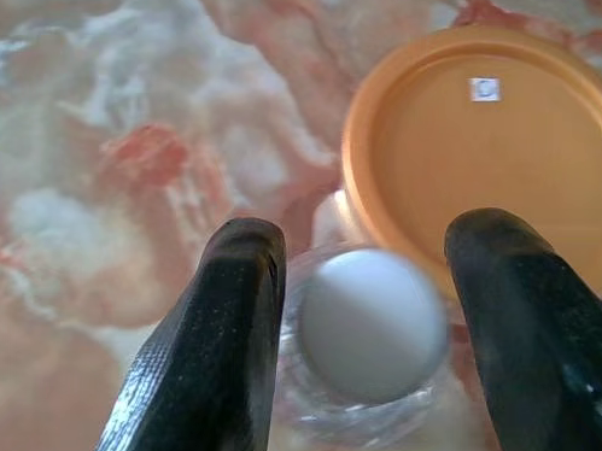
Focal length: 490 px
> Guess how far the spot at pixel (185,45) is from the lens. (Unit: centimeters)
Approximately 27.1 centimeters
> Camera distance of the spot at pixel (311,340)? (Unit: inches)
Approximately 3.2 inches
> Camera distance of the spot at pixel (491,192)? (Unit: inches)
Approximately 7.6 inches
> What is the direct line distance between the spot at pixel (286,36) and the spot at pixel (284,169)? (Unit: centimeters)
Approximately 8.3 centimeters
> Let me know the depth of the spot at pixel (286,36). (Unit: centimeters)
Approximately 27.3 centimeters
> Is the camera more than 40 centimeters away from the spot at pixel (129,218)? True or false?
False
